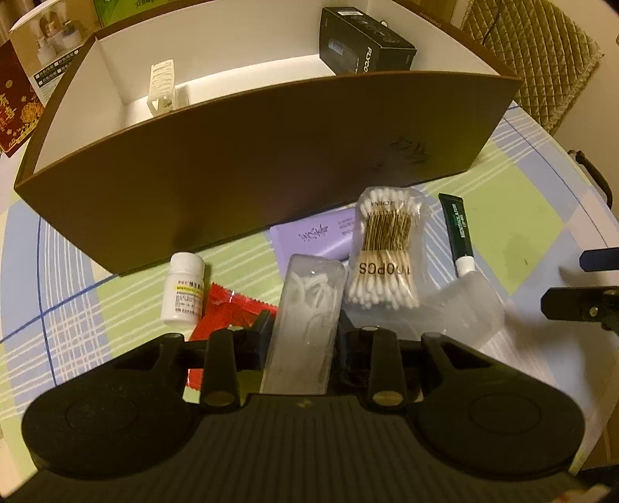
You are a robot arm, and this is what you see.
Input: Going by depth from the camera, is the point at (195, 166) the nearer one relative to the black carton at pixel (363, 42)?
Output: Yep
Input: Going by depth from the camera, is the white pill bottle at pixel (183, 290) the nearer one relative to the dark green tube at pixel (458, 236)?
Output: Yep
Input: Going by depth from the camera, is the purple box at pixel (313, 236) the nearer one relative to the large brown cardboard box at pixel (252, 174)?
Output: Nope
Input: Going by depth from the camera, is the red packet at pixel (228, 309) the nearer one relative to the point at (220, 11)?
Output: Yep
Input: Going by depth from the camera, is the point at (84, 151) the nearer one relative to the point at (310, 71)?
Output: Yep
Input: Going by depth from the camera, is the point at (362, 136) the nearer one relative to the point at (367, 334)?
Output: Nope
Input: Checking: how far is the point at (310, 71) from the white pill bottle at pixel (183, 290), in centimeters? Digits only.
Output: 29.6
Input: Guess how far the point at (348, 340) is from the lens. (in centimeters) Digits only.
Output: 10.4
